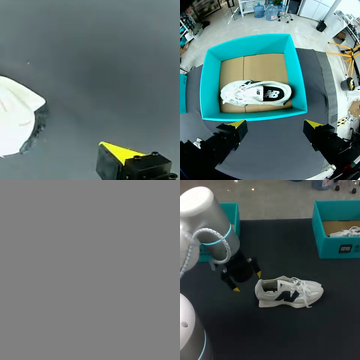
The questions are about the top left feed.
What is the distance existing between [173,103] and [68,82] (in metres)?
0.164

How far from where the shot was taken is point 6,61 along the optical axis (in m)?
0.253

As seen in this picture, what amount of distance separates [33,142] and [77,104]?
0.083 m

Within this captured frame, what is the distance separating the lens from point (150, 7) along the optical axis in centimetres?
26.7

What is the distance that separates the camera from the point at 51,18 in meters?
0.257

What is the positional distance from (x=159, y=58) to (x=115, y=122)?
0.114 metres

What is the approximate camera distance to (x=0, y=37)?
25.3 centimetres

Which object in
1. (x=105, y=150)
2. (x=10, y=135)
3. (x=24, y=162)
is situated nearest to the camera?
(x=105, y=150)

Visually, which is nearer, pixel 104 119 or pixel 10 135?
pixel 10 135

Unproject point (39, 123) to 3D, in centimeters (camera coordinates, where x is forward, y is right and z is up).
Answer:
(25.3, -6.9, -4.8)

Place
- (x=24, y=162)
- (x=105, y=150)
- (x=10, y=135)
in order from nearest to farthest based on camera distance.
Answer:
(x=105, y=150)
(x=10, y=135)
(x=24, y=162)

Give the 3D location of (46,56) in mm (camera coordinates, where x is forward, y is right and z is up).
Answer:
(256, -62, 48)

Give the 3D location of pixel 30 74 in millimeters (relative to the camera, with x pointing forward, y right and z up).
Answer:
(254, -85, 22)

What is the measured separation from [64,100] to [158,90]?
0.458ft

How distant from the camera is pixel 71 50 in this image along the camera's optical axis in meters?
0.258

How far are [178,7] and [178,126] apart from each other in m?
0.187

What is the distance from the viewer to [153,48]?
0.265 metres

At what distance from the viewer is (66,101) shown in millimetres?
257

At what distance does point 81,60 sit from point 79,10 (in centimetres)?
7.7

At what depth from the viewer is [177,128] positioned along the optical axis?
0.267m

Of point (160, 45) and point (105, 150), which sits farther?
point (160, 45)

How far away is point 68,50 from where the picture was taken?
25.8 centimetres
